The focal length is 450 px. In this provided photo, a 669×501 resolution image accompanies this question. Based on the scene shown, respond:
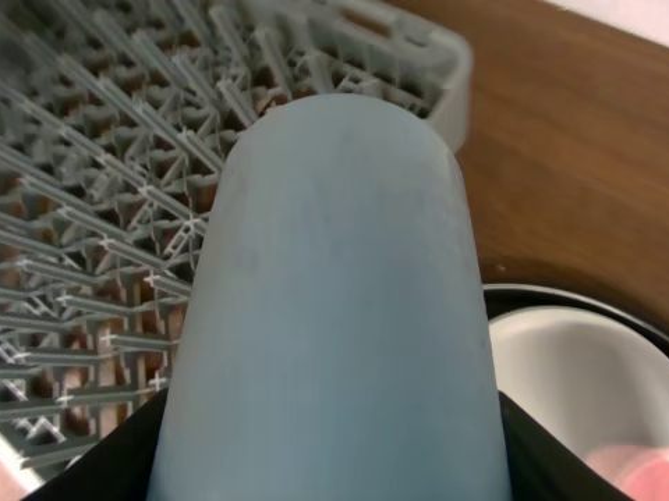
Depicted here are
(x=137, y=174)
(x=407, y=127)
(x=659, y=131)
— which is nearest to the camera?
(x=407, y=127)

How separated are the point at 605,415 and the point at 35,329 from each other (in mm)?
494

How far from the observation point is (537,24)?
432 millimetres

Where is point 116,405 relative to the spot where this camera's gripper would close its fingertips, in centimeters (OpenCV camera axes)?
(-19.7, 10.7, 31.2)

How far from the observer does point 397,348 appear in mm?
70

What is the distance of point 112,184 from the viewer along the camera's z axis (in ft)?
1.509

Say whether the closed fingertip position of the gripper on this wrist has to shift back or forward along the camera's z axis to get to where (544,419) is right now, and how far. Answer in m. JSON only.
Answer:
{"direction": "forward", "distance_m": 0.247}

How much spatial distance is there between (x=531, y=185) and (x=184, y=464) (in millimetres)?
391

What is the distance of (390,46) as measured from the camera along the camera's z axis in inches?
14.63

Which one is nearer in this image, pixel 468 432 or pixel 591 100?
pixel 468 432

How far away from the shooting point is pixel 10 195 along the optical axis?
47.1 centimetres

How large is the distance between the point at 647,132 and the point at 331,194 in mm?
414

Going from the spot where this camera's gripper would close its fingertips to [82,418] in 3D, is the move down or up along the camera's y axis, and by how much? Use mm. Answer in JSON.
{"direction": "down", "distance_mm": 119}

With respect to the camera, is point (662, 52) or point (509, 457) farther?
point (662, 52)

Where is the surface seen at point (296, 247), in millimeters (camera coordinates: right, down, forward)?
(-7, -1, 79)

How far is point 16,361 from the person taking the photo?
42.9cm

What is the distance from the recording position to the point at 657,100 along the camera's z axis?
39.2 centimetres

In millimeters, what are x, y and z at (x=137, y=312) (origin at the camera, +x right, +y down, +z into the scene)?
(-186, 58, 422)

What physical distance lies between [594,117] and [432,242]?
395 mm

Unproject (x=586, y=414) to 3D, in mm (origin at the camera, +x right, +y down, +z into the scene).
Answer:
(187, 122, 337)

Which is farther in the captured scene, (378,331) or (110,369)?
(110,369)

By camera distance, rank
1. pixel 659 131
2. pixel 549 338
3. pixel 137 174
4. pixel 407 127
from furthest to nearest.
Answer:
pixel 137 174 > pixel 659 131 > pixel 549 338 > pixel 407 127

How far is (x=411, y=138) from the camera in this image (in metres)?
0.100

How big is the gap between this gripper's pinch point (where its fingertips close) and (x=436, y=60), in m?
0.318

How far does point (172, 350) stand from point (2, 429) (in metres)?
0.169

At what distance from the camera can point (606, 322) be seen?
0.337 metres

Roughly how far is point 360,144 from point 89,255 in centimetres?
42.4
